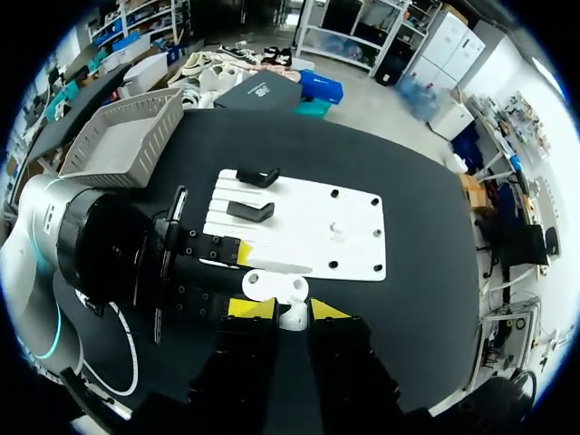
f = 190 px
1. Does pixel (311, 75) appear deeper in the image than pixel (259, 175)? Reply YES or NO.
YES
2. Which would the camera see as farther away: pixel (278, 286) or pixel (338, 178)? Tell me briefly.
Ranking pixel (278, 286) and pixel (338, 178) by depth, the farther comes out as pixel (338, 178).
3. How far is pixel (333, 163) from where the picture was taken? Tell me briefly.
Pixel (333, 163) lies at roughly 0.356m from the camera.
4. From the camera, how far is pixel (347, 121)? Tell me briefly.
In camera coordinates, pixel (347, 121) has a depth of 1.541m.
5. what is distance of pixel (364, 269) to the camera
Tell me briefly.
Relative to the camera, pixel (364, 269) sits at a depth of 0.287m.
6. How far apart, point to point, are pixel (364, 269) and pixel (338, 178)? Tell me briefly.
The distance separating pixel (364, 269) and pixel (338, 178) is roughly 0.174m.
7. Please determine how far apart pixel (347, 121) and pixel (259, 175) are. Tell me briefly.
Measured point to point, pixel (347, 121) and pixel (259, 175) are 1.642m apart.
